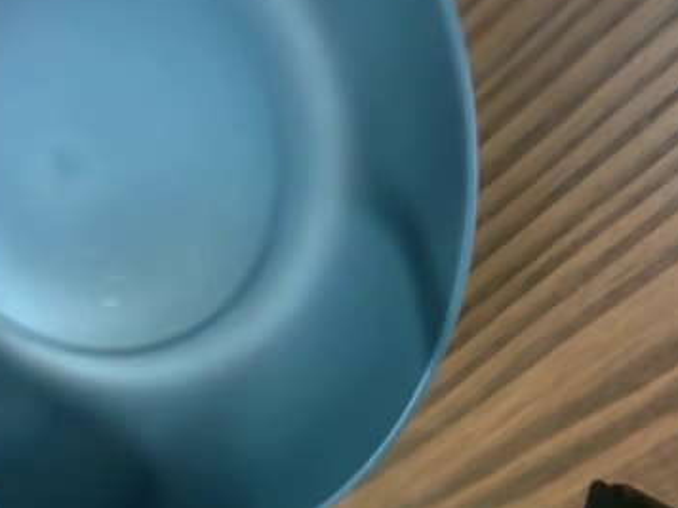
Determine whether pixel column 101, row 341 or pixel column 591, row 141 is closer to the camera.
Pixel column 591, row 141 is closest.

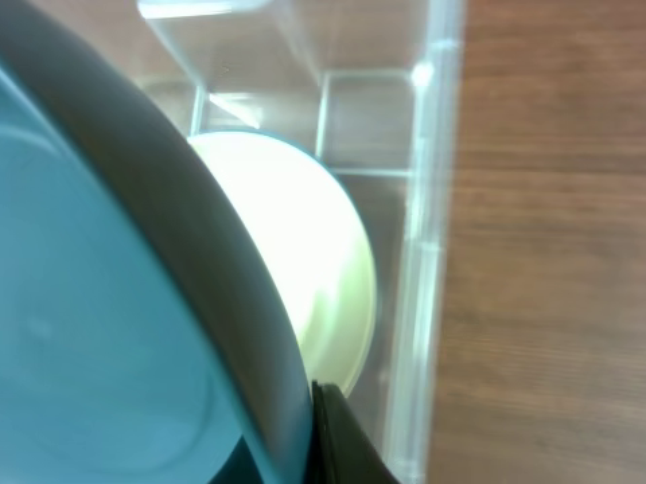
Determine whether pixel column 615, row 244 or pixel column 440, row 82 is closer to the camera.
Pixel column 440, row 82 is closest.

